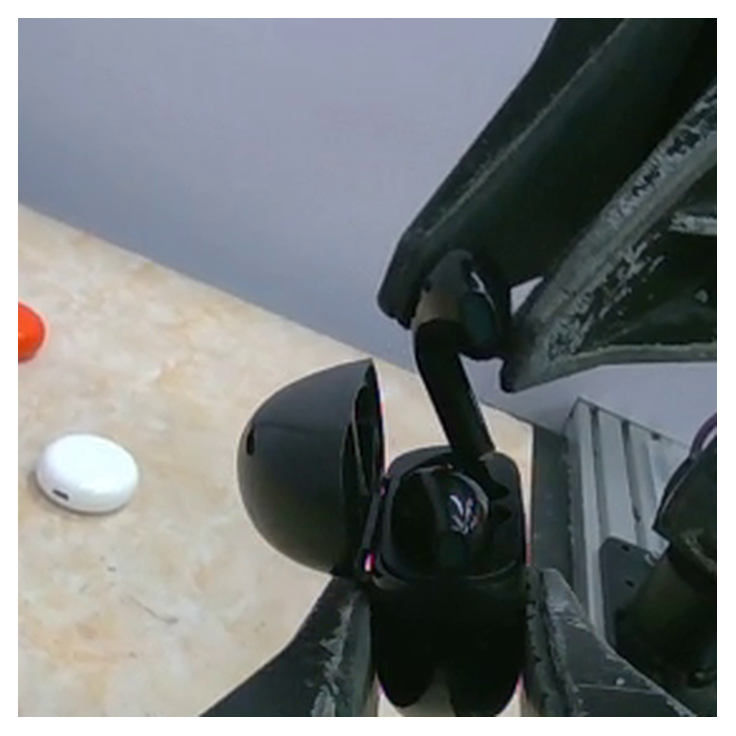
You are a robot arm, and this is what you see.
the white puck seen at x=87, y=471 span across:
4.8 cm.
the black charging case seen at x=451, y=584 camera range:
12.1 cm.
